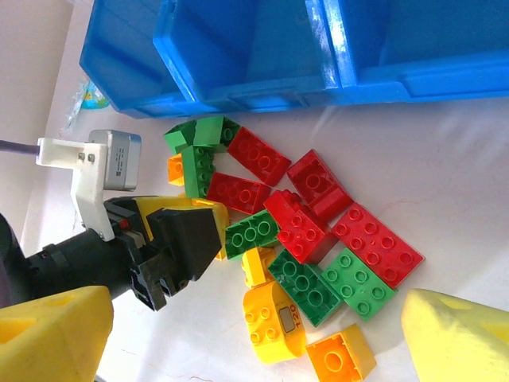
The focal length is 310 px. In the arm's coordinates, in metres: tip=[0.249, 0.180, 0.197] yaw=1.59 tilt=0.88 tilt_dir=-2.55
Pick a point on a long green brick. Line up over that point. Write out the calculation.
Long green brick: pixel (196, 158)
Where the gripper would land: (379, 281)
Offset right in the image ≈ -0.181 m
Offset up in the image ≈ 0.125 m
Image right, in the arm's axes = (cos(yaw), sin(yaw)) = (cos(1.59), sin(1.59)) = (-0.019, 1.000)
Image up, in the arm's axes = (-sin(yaw), cos(yaw)) = (-1.000, -0.019)
Move = offset right × image right + offset up × image up = -0.181 × (-0.019, 1.000) + 0.125 × (-1.000, -0.019) = (-0.122, -0.183) m
New position = tip + move = (0.249, 0.180) + (-0.122, -0.183) = (0.127, -0.003) m
Length of the move = √((-0.122)² + (-0.183)²) = 0.220 m
Already lined up (within 0.02 m)? 0.220 ≥ 0.02, so no
